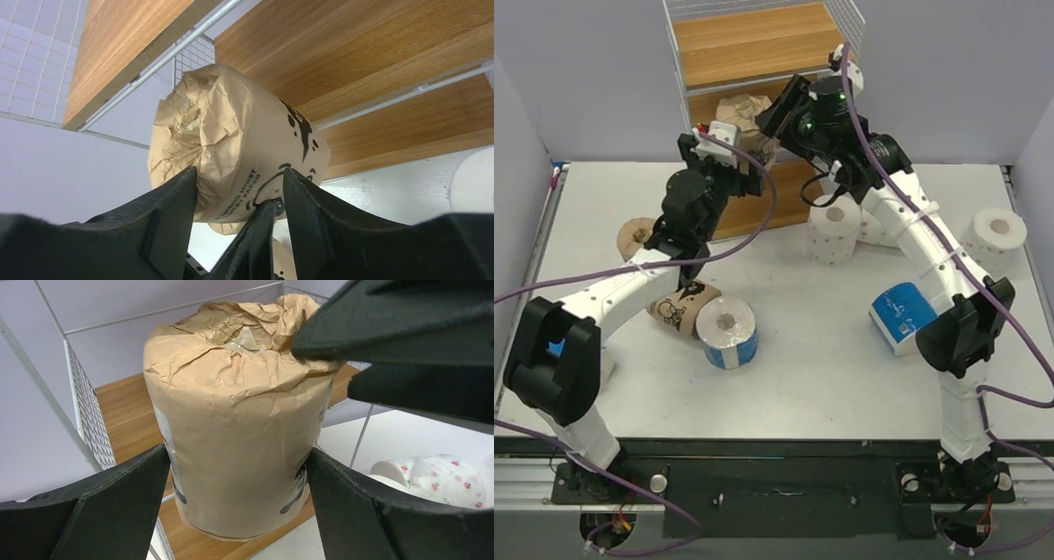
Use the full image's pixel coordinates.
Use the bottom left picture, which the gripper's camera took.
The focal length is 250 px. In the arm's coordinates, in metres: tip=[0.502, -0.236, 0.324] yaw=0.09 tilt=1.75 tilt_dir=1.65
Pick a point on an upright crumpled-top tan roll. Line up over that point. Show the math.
Upright crumpled-top tan roll: at (233, 396)
Spot straight below the gripper: (236, 451)
Error right in the image ≈ 0.002 m
Error up in the image ≈ -0.022 m (measured parallel to the ground, though from here the point appears above the landing spot)
Image right, in the arm's axes = (cos(yaw), sin(yaw)) = (cos(0.09), sin(0.09)) = (0.996, 0.090)
Image up, in the arm's axes = (-sin(yaw), cos(yaw)) = (-0.090, 0.996)
Move = error right × image right + error up × image up = 0.002 × (0.996, 0.090) + (-0.022) × (-0.090, 0.996) = (0.004, -0.022) m
Target = tip + move = (0.502, -0.236) + (0.004, -0.022) = (0.506, -0.258) m
Length of the move = √(0.004² + (-0.022)²) = 0.022 m
Already lined up (within 0.02 m)? 0.022 ≥ 0.02, so no
